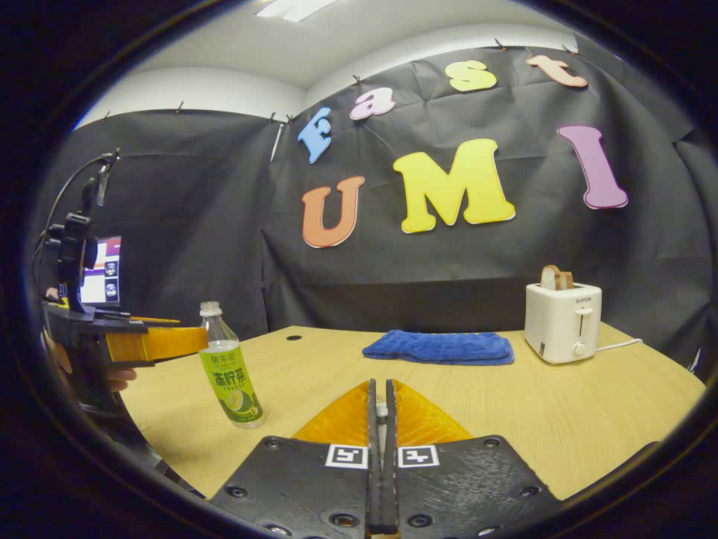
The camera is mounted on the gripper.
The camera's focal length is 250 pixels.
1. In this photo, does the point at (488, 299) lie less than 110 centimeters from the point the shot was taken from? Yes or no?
yes
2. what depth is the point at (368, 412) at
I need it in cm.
9.9 centimeters
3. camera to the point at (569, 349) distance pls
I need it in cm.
29.4 centimeters
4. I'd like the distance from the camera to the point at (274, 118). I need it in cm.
130.5 centimeters
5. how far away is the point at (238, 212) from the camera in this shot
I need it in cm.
113.1 centimeters
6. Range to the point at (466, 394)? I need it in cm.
31.9 centimeters
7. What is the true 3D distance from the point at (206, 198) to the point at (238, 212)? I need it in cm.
20.9 centimeters
